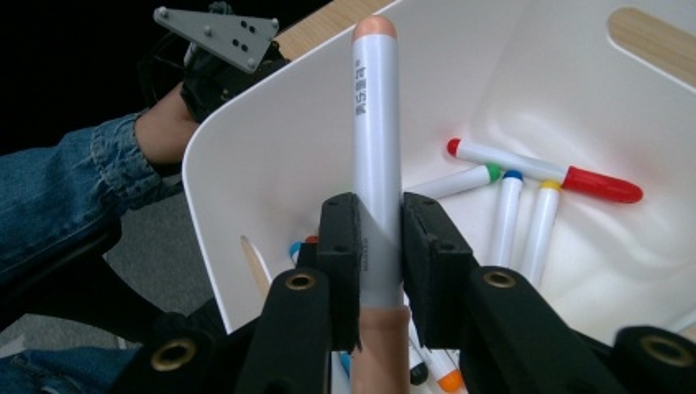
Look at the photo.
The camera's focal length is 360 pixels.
[request] What's the 3D distance pixel (x=23, y=268) to pixel (x=224, y=204)? (Unit: millimetres)
[reply] 289 mm
[request] For the log: distance between the orange-capped marker at pixel (x=376, y=155) and pixel (x=138, y=222)? (Unit: millimetres)
[reply] 1231 mm
[request] Compute the depth of the orange-capped marker at pixel (x=376, y=155) in camera coordinates. (Unit: millimetres)
[reply] 97 mm
[request] What is the true 3D distance from pixel (x=634, y=84) to pixel (x=163, y=261)? (Unit: millimetres)
[reply] 1115 mm
